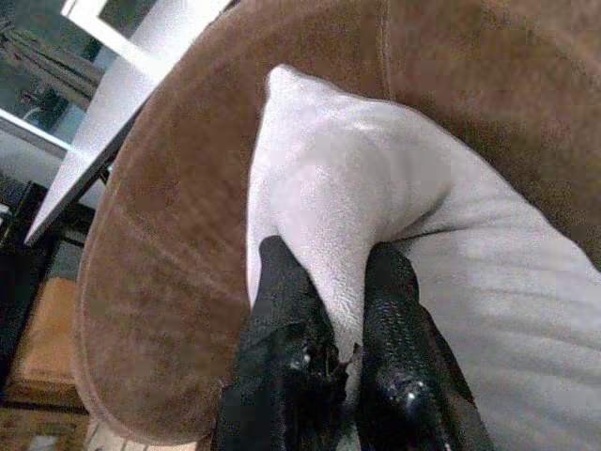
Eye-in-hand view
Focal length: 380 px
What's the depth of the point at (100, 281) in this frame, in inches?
22.1in
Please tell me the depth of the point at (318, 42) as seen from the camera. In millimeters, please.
317mm
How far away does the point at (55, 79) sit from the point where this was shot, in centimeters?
150.9cm
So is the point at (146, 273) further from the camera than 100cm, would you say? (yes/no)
no
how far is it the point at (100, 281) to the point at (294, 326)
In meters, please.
0.588m
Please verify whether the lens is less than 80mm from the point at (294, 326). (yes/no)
yes
